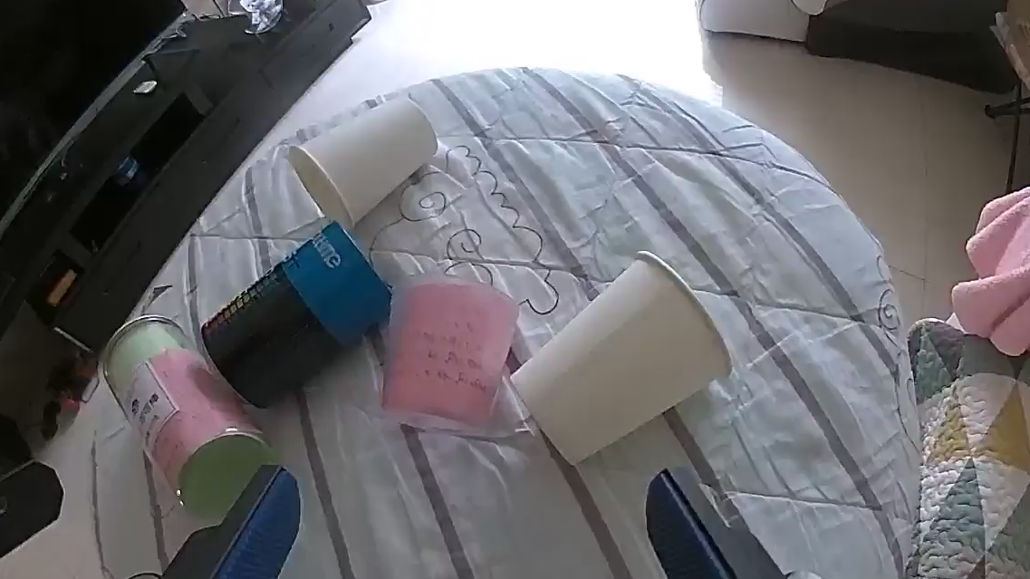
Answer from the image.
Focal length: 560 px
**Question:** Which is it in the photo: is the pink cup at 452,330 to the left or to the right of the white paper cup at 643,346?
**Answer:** left

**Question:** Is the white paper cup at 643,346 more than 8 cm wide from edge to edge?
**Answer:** no

